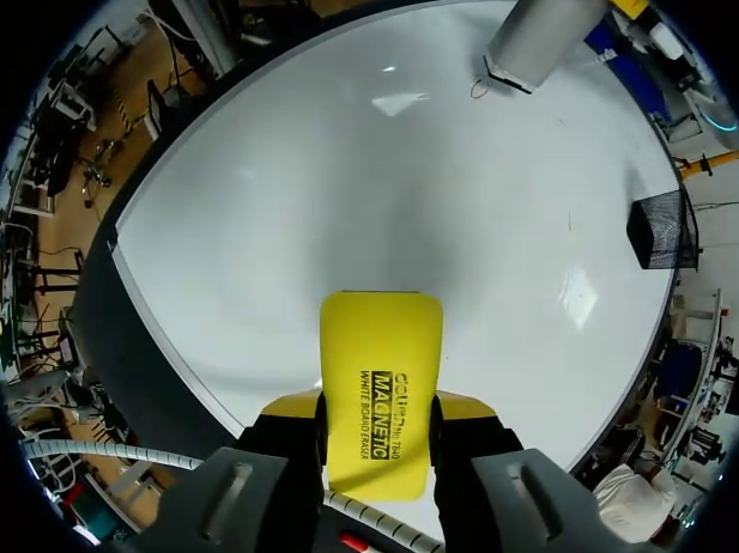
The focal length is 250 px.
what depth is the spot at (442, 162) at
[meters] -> about 0.173 meters
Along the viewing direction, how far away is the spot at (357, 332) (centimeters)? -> about 9.6 centimeters
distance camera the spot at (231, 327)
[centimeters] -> about 16.4 centimeters
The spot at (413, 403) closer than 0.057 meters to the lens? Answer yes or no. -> no
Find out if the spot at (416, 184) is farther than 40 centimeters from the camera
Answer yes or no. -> no
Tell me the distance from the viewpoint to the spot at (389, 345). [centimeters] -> about 9.5 centimeters
